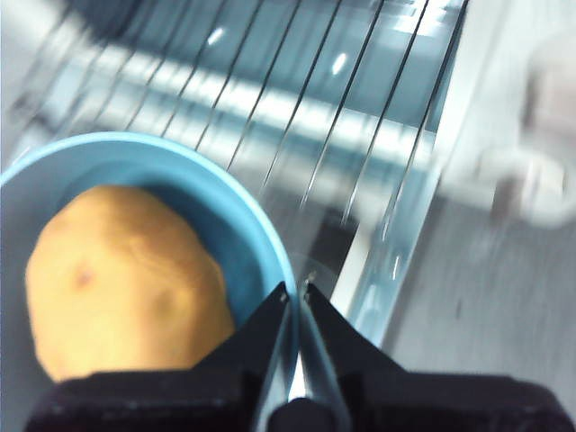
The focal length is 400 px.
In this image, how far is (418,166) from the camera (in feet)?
0.792

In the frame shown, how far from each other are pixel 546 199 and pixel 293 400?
187 mm

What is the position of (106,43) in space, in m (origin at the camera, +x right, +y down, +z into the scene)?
(-0.138, -0.125, 0.298)

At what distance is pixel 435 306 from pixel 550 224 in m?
0.087

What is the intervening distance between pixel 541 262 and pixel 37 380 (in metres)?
0.264

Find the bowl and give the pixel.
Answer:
(245, 217)

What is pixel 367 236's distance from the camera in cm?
27.4

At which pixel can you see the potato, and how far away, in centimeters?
[121,280], 12.1 centimeters

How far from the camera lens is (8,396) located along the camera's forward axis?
0.139 meters

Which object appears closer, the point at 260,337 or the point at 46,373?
the point at 260,337

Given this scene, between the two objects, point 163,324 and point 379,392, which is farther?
point 163,324

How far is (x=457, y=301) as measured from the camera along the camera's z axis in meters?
0.252

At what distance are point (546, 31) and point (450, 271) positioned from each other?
0.175 metres

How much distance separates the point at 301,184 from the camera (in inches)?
11.56

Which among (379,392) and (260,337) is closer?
(379,392)

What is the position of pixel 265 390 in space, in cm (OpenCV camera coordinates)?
(-0.6, 3.4, 7.8)

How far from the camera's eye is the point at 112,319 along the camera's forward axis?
0.118 m

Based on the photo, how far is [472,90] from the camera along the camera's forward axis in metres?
0.142

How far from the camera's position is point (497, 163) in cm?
18.1
